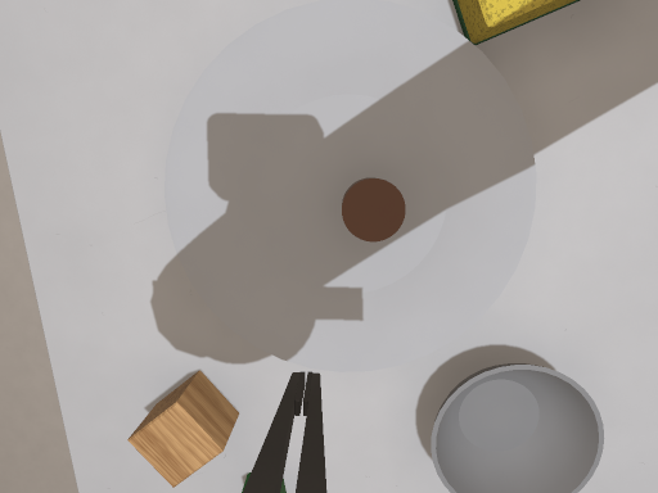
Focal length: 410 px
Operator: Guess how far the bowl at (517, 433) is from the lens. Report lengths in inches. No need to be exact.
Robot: 11 in.
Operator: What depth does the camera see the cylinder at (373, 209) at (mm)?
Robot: 219 mm.
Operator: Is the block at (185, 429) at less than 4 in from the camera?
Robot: No.
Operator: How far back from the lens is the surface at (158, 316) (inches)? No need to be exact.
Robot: 11 in.
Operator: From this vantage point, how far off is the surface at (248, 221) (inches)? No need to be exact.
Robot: 10 in.
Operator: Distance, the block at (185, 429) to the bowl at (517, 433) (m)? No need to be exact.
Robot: 0.21 m.
